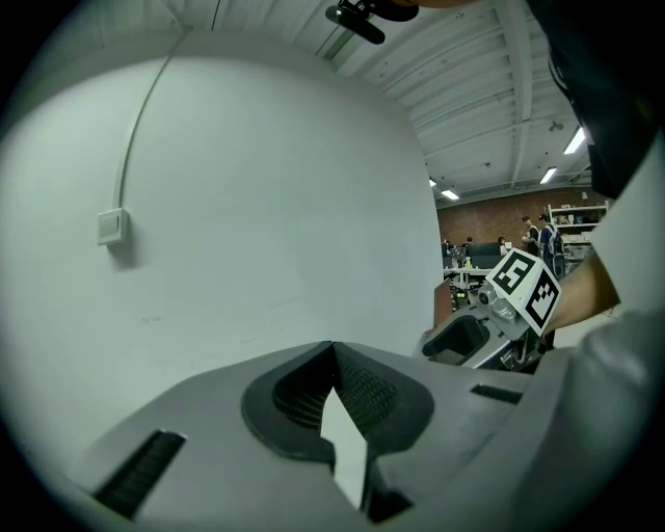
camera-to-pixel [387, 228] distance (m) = 0.897
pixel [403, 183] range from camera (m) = 1.050
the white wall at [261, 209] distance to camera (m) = 0.499
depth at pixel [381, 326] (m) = 0.854
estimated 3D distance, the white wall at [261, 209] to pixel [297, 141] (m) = 0.367
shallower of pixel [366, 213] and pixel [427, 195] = pixel [366, 213]
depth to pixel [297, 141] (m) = 0.572
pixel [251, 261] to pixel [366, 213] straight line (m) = 0.599
